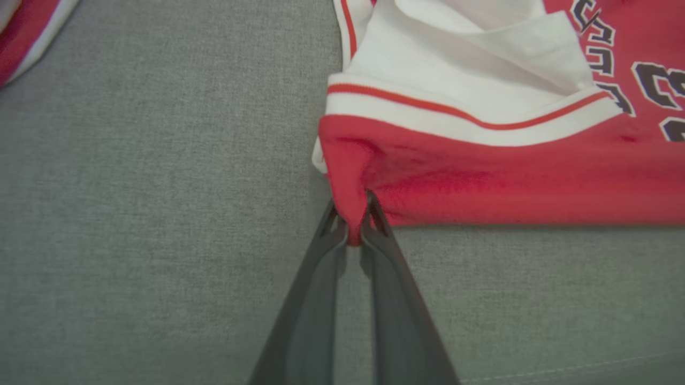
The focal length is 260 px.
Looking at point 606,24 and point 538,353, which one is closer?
point 538,353

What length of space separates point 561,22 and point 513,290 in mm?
133

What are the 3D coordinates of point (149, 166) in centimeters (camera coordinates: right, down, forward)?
(-9.2, -0.8, 12.3)

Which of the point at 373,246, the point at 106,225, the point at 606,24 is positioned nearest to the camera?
the point at 373,246

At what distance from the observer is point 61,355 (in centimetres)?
10.9

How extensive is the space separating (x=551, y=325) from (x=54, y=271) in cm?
24.3

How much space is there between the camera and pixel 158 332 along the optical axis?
0.11 meters

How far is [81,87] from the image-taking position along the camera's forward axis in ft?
0.43

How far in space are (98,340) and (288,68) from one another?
0.523 feet

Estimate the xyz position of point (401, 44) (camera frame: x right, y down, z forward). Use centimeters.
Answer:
(3.1, -7.2, 13.3)

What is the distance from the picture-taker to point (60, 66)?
0.434ft

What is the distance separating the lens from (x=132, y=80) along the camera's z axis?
0.437 feet

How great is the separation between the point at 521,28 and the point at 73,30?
9.48 inches

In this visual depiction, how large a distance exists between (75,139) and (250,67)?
94 millimetres

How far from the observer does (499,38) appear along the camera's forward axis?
4.91 inches

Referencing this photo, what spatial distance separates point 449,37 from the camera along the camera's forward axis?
128 millimetres

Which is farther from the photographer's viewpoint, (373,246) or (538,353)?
(538,353)

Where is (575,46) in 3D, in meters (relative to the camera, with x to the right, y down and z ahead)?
(0.116, -0.068, 0.123)

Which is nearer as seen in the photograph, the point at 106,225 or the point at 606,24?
the point at 106,225

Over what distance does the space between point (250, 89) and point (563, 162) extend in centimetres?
16.5

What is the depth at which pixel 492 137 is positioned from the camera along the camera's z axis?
124 mm

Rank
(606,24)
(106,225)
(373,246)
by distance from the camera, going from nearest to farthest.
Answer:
(373,246), (106,225), (606,24)

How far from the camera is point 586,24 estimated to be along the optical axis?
0.549ft
